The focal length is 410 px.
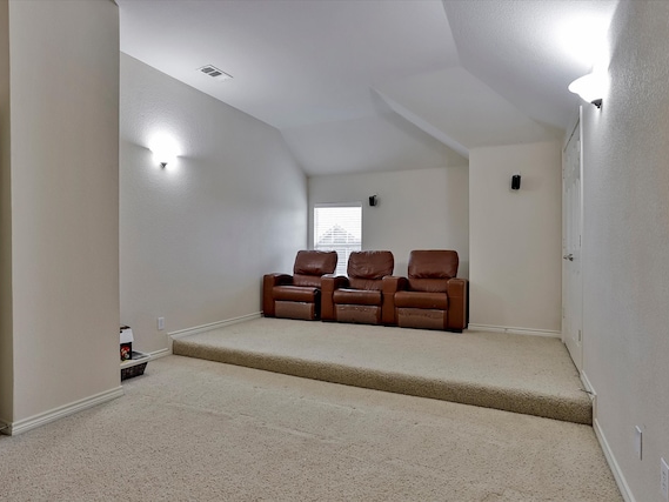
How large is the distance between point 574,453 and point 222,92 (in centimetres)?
438

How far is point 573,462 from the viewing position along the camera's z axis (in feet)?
6.81

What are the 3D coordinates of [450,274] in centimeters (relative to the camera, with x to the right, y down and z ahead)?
(141, 28, 502)

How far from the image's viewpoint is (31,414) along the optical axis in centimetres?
242

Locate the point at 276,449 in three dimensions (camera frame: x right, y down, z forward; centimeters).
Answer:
(-31, 105, 218)

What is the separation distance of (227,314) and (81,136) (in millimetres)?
2677

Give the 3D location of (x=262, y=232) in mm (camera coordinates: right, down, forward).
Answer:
(-967, -253, 5548)

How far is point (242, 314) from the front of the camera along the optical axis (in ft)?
16.9

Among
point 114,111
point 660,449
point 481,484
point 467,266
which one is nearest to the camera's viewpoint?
point 660,449

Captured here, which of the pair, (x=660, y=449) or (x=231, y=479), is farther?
(x=231, y=479)

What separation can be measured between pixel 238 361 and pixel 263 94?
285 cm

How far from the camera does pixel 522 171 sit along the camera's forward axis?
459 centimetres

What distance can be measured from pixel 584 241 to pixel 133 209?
3.62 m

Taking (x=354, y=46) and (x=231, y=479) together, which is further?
(x=354, y=46)

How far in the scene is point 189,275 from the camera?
432 centimetres

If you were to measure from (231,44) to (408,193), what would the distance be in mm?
3401

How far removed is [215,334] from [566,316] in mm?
3533

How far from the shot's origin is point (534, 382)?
9.43ft

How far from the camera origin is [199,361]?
3.85 metres

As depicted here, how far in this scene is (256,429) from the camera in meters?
2.42

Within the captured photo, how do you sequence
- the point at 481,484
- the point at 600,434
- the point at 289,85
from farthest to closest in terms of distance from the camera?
the point at 289,85, the point at 600,434, the point at 481,484

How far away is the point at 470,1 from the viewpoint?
102 inches

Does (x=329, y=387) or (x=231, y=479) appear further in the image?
(x=329, y=387)
